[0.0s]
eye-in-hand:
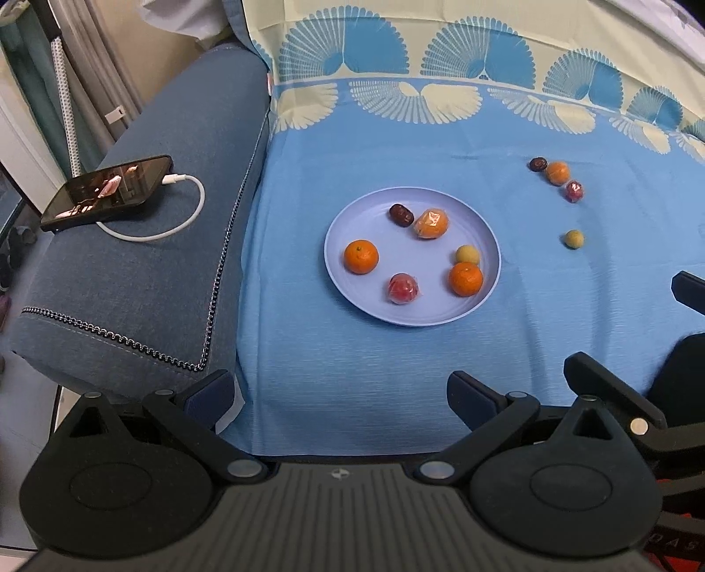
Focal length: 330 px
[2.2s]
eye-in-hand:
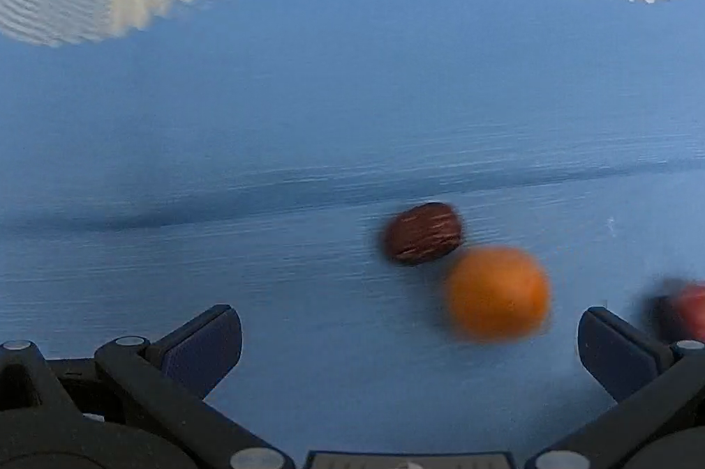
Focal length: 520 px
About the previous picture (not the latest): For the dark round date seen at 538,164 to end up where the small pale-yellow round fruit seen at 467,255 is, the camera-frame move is 17.4 centimetres left, 16.5 centimetres down and 8.2 centimetres back.
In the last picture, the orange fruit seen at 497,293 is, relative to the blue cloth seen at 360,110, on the right.
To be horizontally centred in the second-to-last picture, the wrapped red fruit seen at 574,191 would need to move left.
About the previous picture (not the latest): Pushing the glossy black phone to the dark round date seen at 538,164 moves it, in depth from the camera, farther
